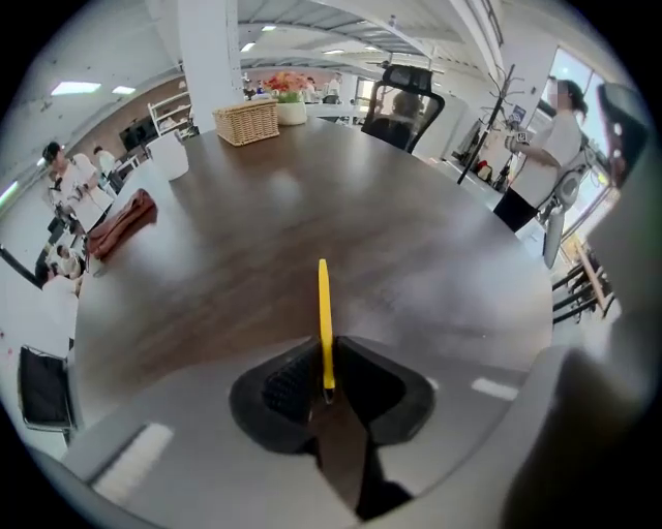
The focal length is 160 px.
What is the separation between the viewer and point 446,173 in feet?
8.260

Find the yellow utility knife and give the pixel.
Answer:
[323, 301]

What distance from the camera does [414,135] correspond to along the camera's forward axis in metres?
0.672

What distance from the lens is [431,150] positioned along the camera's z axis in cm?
317.0
